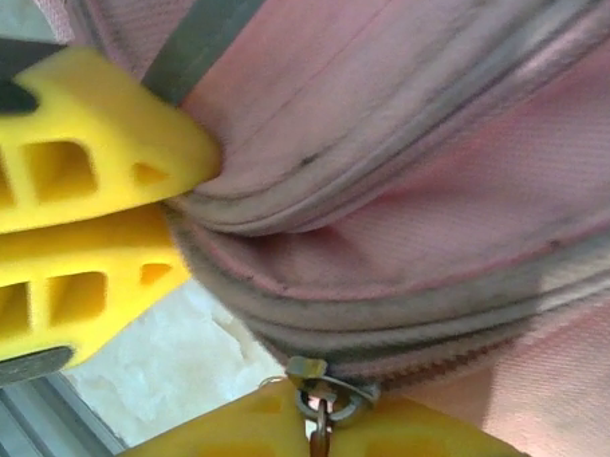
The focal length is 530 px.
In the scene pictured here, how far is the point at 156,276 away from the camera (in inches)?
4.12

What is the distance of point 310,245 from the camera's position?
3.47 inches

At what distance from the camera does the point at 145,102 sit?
0.302 feet

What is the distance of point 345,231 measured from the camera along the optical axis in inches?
3.41

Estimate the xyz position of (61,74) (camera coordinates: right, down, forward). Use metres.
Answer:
(-0.039, -0.025, 0.083)

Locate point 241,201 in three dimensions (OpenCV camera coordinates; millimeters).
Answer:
(-11, -5, 89)

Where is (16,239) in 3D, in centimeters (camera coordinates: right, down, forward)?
(-5.0, 0.2, 9.2)

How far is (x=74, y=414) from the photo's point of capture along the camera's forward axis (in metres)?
0.29

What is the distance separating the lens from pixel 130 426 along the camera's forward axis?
10.24 inches

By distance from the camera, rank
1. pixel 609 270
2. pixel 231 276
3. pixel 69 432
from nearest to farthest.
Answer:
1. pixel 609 270
2. pixel 231 276
3. pixel 69 432

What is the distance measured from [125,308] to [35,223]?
0.03 metres

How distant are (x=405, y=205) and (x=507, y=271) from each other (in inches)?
0.74

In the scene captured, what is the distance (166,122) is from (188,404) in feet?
0.58

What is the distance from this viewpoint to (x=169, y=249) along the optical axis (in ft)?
0.34

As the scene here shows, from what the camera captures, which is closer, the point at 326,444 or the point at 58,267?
the point at 326,444

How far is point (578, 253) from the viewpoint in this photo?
0.213 feet

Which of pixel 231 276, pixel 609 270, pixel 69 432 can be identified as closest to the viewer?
pixel 609 270

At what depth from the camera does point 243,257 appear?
88 millimetres

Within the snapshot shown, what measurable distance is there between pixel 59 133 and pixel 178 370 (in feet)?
0.59

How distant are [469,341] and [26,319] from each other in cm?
7.7

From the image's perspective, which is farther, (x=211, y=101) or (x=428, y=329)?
(x=211, y=101)

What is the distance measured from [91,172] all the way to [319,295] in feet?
0.15
